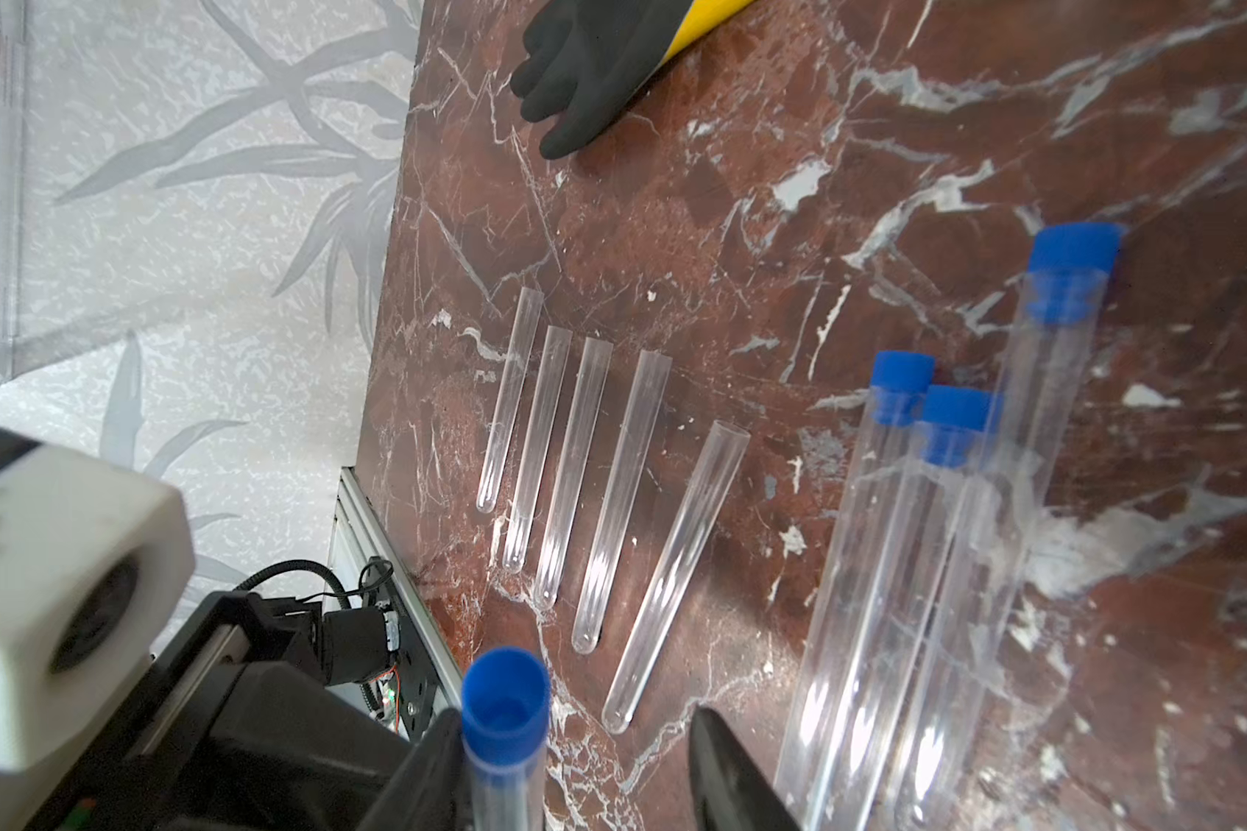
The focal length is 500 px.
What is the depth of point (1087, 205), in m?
0.13
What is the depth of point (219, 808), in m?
0.12
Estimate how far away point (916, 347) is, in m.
0.15
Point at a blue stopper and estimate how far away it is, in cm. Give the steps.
Pixel: (504, 682)
Opposite edges: (462, 706), (549, 706)
Size in the image = 549 - 462 = 87 px
Actual size ≈ 1.5 cm
Distance = focal length × actual size / size in the image = 500 × 1.5 / 87 = 8.6 cm
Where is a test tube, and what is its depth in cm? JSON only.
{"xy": [715, 470], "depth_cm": 20.6}
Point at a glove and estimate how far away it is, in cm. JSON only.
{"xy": [598, 44], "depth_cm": 24.8}
